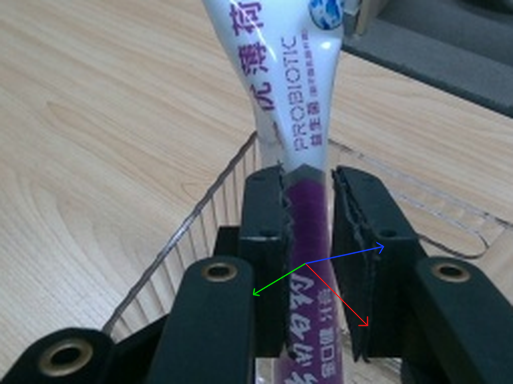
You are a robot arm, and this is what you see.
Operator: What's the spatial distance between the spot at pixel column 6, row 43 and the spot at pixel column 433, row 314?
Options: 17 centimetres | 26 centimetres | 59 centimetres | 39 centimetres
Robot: 39 centimetres
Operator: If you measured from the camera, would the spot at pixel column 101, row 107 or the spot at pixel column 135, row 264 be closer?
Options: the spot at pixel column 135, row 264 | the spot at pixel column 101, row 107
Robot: the spot at pixel column 135, row 264
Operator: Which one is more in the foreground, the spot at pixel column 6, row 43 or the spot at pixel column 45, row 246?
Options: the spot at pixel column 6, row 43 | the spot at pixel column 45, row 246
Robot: the spot at pixel column 45, row 246
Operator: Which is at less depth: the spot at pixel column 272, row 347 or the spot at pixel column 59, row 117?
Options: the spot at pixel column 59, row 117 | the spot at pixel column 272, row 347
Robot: the spot at pixel column 272, row 347
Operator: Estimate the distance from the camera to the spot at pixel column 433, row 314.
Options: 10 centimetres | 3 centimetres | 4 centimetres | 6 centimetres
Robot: 6 centimetres
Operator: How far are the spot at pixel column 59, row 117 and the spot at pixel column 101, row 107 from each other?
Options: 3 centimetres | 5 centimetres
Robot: 3 centimetres
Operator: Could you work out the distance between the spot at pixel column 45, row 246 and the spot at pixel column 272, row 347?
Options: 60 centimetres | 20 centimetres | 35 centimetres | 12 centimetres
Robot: 20 centimetres
